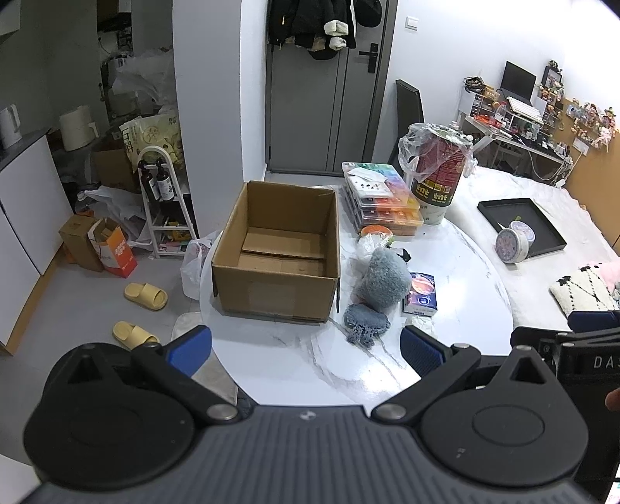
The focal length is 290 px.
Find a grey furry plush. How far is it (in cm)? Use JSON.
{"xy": [386, 282], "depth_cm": 38.1}
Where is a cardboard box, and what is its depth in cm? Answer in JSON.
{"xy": [276, 258], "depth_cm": 48.5}
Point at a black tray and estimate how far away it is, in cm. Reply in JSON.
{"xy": [498, 212], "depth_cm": 112.9}
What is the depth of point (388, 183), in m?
0.59
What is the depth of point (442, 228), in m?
0.60
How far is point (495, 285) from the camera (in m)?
0.48
